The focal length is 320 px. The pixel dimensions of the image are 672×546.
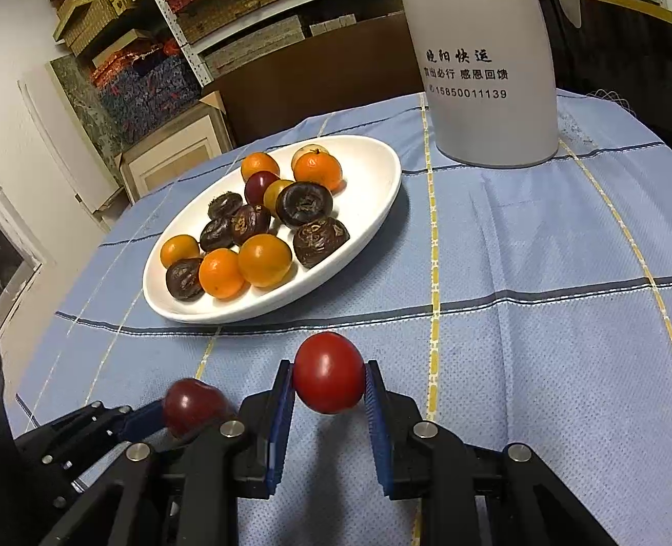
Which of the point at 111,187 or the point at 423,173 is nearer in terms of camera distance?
the point at 423,173

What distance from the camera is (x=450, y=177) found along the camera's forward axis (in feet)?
0.880

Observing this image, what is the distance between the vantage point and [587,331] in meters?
0.130

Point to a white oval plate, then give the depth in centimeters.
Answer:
[236, 315], 18.5 centimeters

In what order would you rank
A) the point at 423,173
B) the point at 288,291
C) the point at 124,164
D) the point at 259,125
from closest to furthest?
the point at 288,291
the point at 423,173
the point at 259,125
the point at 124,164

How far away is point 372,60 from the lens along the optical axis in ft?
2.783

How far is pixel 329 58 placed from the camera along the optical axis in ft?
2.843

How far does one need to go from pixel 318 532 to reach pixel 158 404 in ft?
0.390

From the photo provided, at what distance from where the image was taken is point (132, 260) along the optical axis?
1.289ft

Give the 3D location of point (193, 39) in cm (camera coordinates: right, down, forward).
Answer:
(-51.5, -87.4, 84.0)

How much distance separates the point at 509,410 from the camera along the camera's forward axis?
0.122 metres

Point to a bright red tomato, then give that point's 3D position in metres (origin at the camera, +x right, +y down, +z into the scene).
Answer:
(328, 374), at (-0.003, 0.037, 0.111)

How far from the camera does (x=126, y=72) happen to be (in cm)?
98.4

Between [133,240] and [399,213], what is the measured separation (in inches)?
17.36

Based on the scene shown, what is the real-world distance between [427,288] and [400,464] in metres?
0.137

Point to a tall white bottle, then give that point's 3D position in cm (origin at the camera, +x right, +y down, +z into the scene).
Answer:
(482, 43), at (11.5, -18.2, 18.0)

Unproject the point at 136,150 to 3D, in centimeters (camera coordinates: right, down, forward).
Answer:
(-88.8, -56.7, 113.7)

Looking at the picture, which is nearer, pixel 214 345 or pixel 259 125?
pixel 214 345

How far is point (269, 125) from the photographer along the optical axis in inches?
41.10

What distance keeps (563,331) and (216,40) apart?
1261mm
